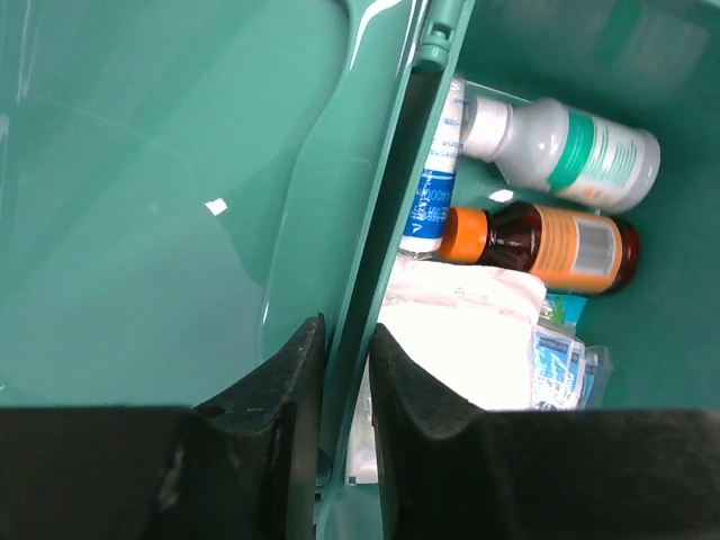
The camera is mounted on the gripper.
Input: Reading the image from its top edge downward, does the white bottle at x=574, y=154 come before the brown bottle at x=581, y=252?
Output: yes
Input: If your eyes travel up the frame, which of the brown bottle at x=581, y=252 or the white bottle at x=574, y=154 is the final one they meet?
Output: the white bottle
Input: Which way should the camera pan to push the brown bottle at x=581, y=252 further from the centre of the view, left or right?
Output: left
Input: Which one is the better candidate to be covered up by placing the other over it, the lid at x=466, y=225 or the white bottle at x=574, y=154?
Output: the lid
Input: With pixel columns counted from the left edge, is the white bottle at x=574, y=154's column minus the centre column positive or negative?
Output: positive
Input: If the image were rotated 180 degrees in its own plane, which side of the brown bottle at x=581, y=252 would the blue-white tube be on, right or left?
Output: right
